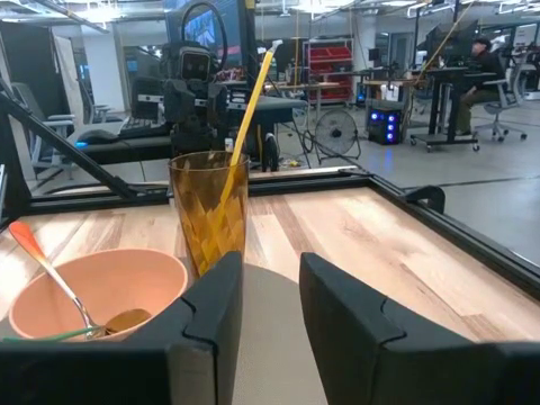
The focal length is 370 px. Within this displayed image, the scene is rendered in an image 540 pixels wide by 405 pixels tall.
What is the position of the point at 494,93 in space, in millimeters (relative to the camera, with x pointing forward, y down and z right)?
(4177, -1189, 2442)

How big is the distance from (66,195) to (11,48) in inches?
125.91

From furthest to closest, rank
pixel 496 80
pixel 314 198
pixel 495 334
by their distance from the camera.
pixel 496 80 > pixel 314 198 > pixel 495 334

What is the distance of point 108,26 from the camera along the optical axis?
431.5cm

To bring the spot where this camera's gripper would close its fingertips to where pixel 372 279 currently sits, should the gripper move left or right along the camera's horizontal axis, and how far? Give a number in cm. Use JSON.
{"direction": "right", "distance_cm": 12.2}

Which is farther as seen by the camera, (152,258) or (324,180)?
(324,180)

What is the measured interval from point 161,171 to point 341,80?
4526 mm

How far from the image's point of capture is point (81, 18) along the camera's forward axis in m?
4.194

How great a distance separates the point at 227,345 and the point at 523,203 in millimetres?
3407

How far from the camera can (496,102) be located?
421.8cm

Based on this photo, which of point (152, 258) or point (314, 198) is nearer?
point (152, 258)

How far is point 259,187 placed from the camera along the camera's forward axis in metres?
0.760

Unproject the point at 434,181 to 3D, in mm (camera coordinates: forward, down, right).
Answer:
(3390, -187, 1467)

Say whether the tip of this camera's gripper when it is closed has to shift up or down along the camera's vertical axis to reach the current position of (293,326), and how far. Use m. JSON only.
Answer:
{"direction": "down", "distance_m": 0.106}

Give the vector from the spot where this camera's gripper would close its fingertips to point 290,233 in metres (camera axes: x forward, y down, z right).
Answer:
(0.472, 0.030, 0.031)

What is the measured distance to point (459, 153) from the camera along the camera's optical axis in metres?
4.294

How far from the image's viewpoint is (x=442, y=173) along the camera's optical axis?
359.7 cm

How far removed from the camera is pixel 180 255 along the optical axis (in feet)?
1.684

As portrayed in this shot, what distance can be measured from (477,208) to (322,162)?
1572 mm

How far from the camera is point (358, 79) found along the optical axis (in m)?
5.152

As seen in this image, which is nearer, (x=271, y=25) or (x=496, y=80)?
(x=496, y=80)

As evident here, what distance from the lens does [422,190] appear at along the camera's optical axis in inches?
25.67

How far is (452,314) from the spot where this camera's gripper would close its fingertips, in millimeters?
344

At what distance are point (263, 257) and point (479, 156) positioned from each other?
428.1 cm

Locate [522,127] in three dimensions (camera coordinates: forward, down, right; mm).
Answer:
(5293, -1032, 3462)

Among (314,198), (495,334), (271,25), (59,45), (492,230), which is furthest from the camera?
(271,25)

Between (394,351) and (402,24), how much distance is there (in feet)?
19.455
